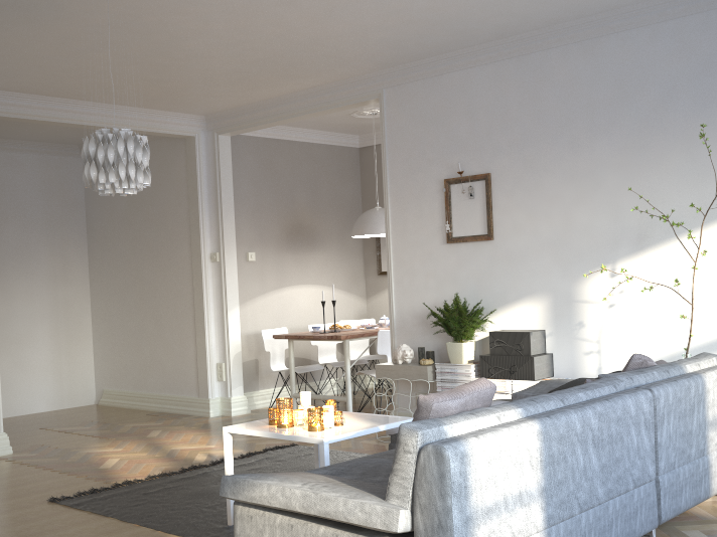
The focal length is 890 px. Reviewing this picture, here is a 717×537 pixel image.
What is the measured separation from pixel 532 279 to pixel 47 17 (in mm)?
3451

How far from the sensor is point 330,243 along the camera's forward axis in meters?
9.55

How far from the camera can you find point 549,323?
6007 mm

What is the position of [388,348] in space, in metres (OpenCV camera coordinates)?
(0.25, 0.67, 7.44)

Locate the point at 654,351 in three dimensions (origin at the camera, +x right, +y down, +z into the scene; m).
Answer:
(1.82, 0.51, 5.53)

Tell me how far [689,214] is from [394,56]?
7.65 ft

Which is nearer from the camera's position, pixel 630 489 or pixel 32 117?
pixel 630 489

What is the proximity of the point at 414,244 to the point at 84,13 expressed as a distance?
2898 mm

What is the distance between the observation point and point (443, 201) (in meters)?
6.57

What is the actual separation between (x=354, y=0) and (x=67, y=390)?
19.5ft

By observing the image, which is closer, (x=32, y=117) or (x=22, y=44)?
(x=22, y=44)

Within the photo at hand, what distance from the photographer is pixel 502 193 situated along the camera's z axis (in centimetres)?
624

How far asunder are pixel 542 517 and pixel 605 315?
284 cm

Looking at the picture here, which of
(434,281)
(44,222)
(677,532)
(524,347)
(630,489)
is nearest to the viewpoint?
(630,489)

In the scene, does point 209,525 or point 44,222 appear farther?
point 44,222

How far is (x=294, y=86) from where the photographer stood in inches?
284

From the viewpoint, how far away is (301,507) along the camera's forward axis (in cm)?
311

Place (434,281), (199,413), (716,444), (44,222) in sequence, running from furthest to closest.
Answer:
(44,222), (199,413), (434,281), (716,444)

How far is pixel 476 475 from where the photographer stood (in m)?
2.84

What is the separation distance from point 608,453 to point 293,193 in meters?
6.09

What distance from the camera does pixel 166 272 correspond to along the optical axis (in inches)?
340

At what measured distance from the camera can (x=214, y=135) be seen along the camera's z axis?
828 cm

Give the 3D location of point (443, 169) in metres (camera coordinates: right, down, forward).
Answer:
(0.62, -0.72, 6.56)
